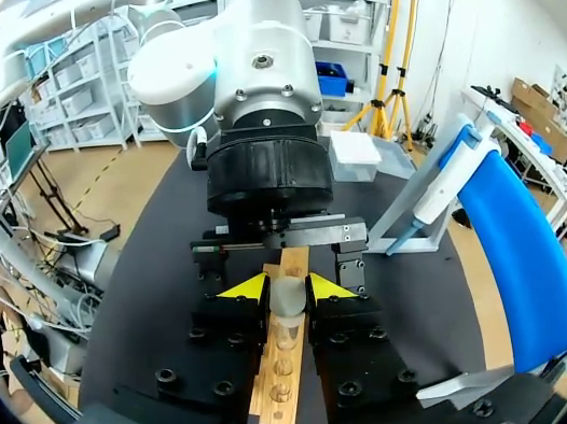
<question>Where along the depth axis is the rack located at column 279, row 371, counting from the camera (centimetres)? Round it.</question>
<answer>20 cm</answer>
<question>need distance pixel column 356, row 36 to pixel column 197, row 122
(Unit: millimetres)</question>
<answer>1550 mm</answer>
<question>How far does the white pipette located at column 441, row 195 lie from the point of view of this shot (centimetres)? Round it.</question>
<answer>20 cm</answer>
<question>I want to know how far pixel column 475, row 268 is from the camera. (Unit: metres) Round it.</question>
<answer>1.13 m</answer>
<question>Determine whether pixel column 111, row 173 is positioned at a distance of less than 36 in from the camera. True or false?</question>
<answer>false</answer>
